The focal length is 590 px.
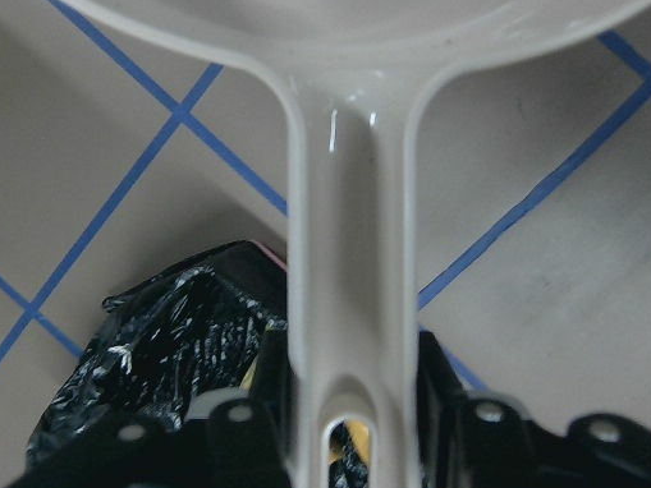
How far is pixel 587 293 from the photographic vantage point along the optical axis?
43.8 cm

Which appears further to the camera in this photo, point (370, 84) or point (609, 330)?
point (609, 330)

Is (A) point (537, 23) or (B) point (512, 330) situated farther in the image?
(B) point (512, 330)

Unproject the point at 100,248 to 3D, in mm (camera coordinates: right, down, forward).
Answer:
(-191, 4, 495)

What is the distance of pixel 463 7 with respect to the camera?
18.4 cm

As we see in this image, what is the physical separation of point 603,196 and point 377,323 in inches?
13.25

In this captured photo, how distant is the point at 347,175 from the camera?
0.145 m

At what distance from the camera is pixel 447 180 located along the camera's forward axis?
0.436 m

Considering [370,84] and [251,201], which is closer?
[370,84]

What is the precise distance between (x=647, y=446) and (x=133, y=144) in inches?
17.26

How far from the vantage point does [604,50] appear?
401 millimetres

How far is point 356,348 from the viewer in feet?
0.476

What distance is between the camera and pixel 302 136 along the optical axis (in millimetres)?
140

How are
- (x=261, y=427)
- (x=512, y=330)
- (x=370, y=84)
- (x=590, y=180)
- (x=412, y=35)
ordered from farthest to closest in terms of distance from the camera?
(x=512, y=330)
(x=590, y=180)
(x=412, y=35)
(x=370, y=84)
(x=261, y=427)

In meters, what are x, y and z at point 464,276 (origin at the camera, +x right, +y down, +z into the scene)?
(0.104, 0.024, 0.449)

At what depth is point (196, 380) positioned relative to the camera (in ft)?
1.432

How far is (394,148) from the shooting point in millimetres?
142

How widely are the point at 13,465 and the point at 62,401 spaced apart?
0.530 ft

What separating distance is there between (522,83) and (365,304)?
1.057 feet

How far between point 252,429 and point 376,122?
0.079 meters

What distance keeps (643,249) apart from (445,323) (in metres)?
0.148

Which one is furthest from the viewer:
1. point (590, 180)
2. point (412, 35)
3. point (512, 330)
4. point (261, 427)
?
point (512, 330)

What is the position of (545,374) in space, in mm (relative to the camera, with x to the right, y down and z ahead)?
(165, 98, 456)
